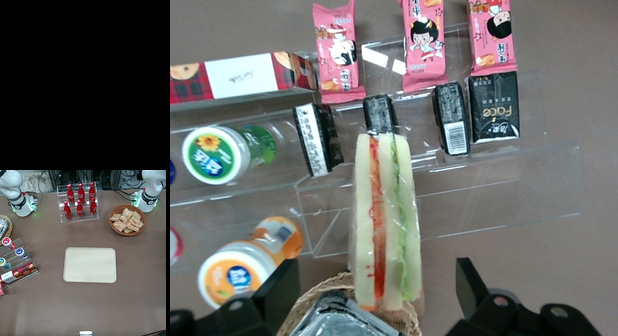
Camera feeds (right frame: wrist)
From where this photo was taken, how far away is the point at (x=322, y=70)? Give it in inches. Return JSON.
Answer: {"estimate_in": 13}
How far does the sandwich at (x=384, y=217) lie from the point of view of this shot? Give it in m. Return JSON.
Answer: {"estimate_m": 0.21}
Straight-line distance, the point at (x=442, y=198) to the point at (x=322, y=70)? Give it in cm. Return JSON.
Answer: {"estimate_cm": 25}
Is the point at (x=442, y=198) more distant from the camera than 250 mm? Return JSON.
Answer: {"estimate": true}
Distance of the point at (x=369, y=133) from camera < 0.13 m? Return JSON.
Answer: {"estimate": false}
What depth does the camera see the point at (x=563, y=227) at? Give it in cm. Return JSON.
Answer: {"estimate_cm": 43}
